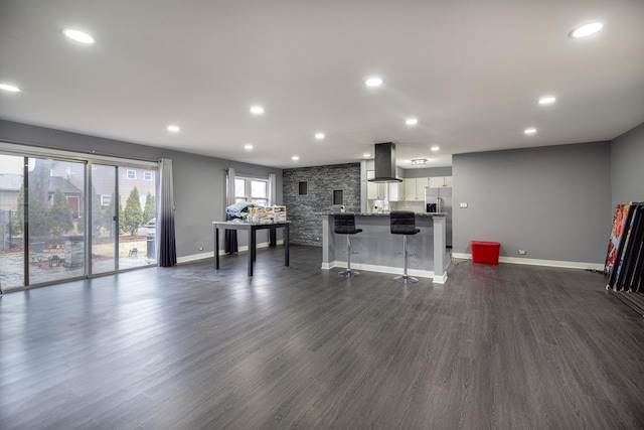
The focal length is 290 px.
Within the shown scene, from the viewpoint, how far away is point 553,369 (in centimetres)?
220

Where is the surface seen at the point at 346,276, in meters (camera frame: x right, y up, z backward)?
(0.45, -1.13, -5.25)

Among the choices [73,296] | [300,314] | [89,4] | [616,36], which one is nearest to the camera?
[89,4]

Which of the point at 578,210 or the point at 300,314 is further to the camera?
the point at 578,210

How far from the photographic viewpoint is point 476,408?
177 cm

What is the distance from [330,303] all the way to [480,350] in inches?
70.7

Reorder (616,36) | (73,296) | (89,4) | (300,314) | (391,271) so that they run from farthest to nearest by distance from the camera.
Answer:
1. (391,271)
2. (73,296)
3. (300,314)
4. (616,36)
5. (89,4)

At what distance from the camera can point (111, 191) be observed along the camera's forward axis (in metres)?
5.52

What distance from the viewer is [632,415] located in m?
1.71

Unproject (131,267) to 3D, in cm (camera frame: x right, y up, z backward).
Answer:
(-389, -107, -583)

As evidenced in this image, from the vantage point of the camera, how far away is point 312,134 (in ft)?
17.0

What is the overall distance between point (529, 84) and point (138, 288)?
585cm

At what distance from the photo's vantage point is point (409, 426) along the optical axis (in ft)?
5.33

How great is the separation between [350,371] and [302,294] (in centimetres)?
202

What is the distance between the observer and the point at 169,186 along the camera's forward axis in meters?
6.23

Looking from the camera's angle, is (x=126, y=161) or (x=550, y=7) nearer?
(x=550, y=7)

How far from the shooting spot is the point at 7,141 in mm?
4215

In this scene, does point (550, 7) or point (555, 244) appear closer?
point (550, 7)

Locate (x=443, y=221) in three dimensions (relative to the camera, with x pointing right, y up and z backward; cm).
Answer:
(201, -10, -473)

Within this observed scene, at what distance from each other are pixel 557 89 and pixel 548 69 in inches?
25.0

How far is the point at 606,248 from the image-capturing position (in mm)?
5719

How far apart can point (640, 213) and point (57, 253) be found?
906cm

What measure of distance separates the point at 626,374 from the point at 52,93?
599cm
